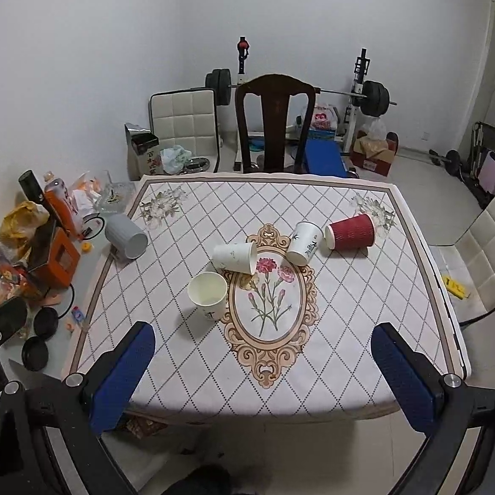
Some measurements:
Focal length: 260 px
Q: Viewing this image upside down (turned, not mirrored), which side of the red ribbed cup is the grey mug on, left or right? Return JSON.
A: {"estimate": "right"}
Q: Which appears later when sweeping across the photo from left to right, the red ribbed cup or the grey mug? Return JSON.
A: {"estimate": "the red ribbed cup"}
